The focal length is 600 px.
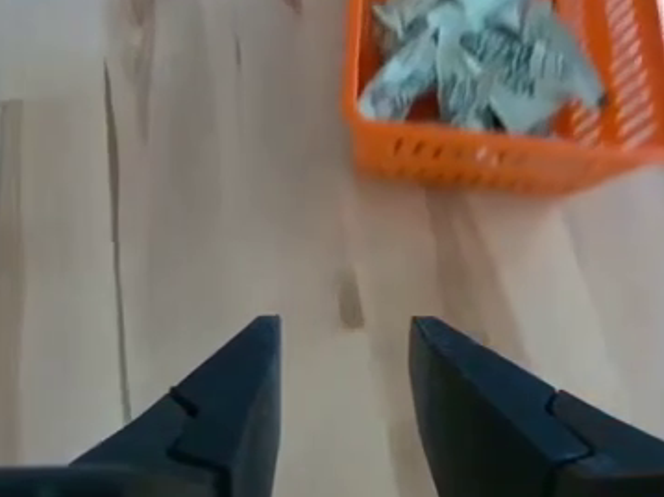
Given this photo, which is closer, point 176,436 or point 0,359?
point 176,436

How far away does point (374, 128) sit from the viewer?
18.5cm

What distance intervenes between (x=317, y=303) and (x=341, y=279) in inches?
0.51

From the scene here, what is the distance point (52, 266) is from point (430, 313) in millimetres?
138

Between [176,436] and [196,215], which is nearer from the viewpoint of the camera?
[176,436]

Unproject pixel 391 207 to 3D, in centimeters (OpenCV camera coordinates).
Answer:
(2.3, -1.6, 23.8)

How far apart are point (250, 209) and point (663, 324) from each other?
0.533 ft

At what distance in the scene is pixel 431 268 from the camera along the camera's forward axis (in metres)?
0.230

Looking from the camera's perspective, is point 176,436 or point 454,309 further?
point 454,309

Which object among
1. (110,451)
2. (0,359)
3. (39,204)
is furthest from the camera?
(39,204)

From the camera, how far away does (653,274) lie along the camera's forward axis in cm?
24.1

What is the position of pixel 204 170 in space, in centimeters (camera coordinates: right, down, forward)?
(-5.0, -3.0, 23.3)

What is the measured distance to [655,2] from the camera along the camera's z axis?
216mm

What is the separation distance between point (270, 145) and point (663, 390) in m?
0.173

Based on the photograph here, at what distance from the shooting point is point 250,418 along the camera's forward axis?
71 millimetres

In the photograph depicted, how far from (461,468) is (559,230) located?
17.9 centimetres

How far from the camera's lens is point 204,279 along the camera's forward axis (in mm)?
218

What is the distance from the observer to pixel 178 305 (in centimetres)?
21.3

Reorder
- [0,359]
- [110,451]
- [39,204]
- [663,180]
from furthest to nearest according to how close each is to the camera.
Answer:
1. [663,180]
2. [39,204]
3. [0,359]
4. [110,451]

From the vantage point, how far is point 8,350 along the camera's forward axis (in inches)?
7.88

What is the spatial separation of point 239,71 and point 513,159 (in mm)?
119

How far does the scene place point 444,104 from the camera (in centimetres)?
23.1

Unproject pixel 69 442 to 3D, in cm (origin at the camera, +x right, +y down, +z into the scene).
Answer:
(-8.6, 6.3, 19.2)
